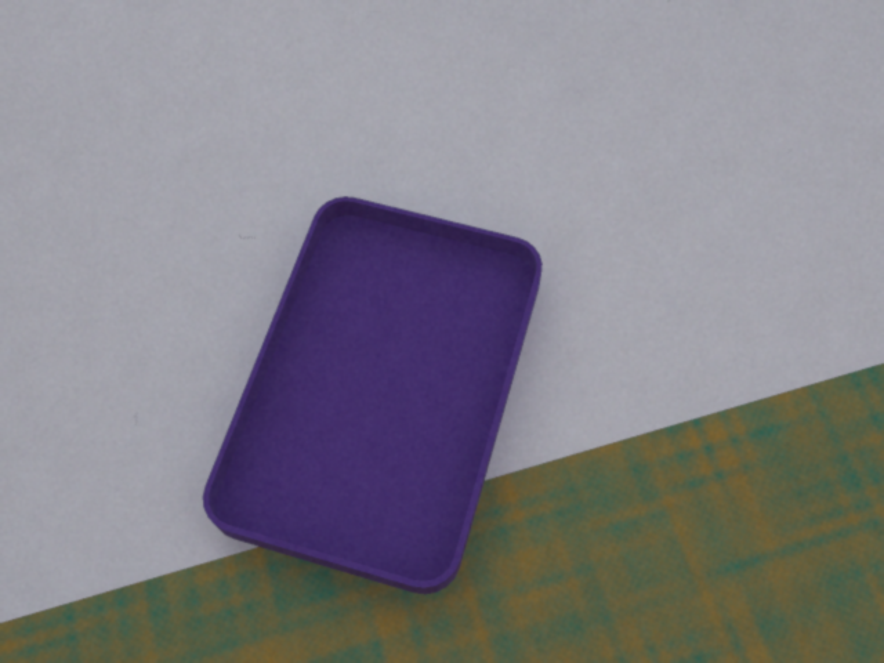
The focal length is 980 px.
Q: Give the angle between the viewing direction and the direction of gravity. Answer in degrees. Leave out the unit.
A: 25
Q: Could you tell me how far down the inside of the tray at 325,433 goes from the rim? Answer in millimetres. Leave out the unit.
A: 8
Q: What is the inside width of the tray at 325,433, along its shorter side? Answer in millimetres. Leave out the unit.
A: 65
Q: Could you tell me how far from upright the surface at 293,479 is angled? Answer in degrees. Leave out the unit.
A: 90
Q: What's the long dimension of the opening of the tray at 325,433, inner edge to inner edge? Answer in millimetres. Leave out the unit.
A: 100
